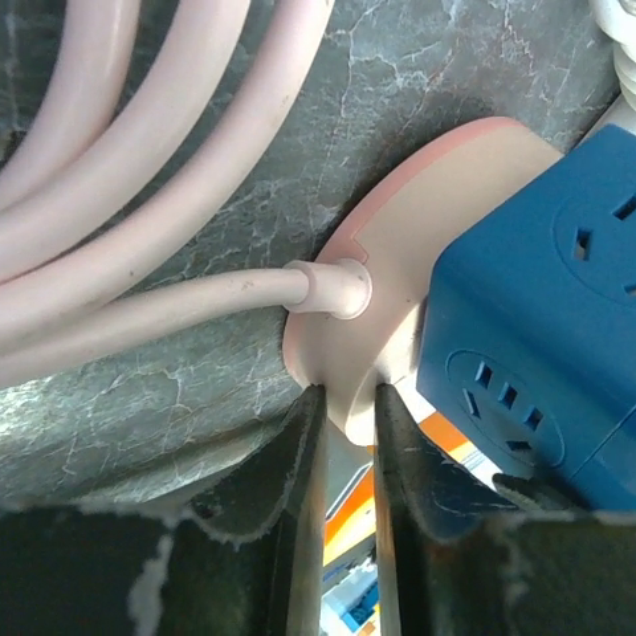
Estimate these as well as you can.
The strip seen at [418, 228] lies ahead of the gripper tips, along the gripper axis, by 16 mm.
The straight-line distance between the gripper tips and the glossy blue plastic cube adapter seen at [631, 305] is 74 mm.
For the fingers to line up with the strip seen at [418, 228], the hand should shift 16 mm right.
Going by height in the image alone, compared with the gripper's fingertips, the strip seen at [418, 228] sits higher.
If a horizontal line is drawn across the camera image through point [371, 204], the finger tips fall below it.
